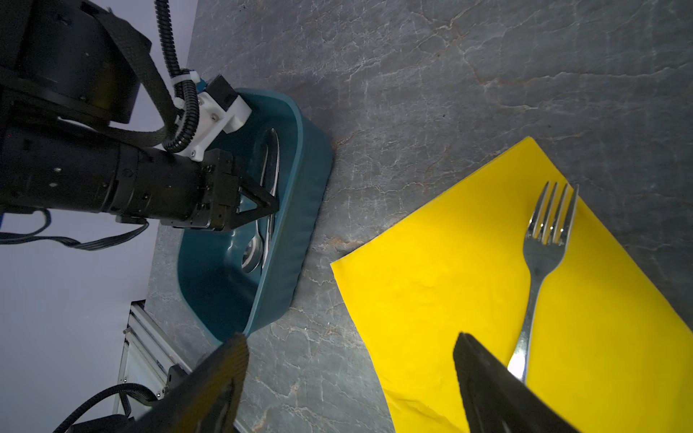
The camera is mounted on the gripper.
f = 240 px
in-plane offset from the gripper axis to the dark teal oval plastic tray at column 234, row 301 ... left 14.5 cm and down 15.3 cm
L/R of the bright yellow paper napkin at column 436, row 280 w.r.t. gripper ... right
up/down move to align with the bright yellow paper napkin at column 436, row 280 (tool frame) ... down 5.3 cm
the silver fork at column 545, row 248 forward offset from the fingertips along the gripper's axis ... 7.4 cm
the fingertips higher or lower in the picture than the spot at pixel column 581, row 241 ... lower
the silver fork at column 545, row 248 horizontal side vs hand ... right
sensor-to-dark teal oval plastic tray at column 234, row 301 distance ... 31.2 cm
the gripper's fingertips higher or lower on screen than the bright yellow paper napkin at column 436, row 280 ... lower
